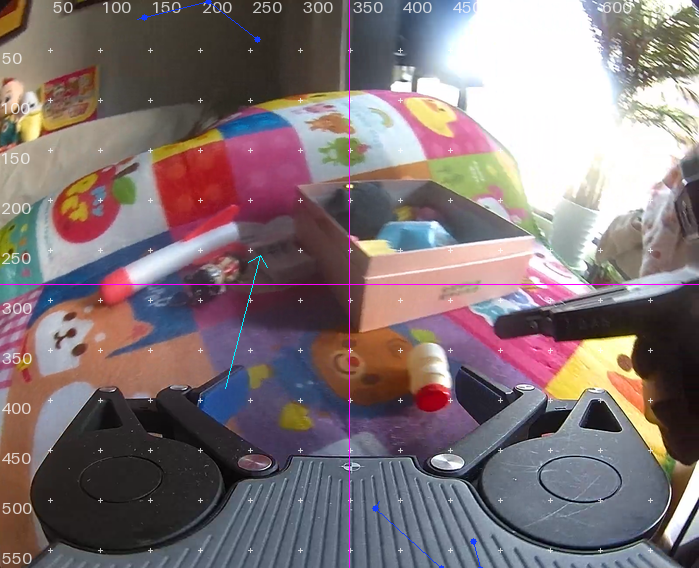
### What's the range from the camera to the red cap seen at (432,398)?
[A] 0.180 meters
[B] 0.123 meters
[A] 0.180 meters

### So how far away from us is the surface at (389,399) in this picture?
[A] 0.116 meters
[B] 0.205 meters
[B] 0.205 meters

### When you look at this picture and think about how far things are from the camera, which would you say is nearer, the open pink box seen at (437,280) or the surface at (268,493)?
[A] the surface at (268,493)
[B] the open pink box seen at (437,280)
[A] the surface at (268,493)

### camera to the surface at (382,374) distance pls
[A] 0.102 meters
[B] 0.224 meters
[B] 0.224 meters

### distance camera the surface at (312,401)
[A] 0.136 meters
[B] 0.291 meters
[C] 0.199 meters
[C] 0.199 meters

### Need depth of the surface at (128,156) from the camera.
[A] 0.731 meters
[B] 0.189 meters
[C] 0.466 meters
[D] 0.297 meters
[A] 0.731 meters

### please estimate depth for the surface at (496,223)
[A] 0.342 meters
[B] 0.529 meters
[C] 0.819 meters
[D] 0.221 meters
[A] 0.342 meters

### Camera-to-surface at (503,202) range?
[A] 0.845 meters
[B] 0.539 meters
[B] 0.539 meters

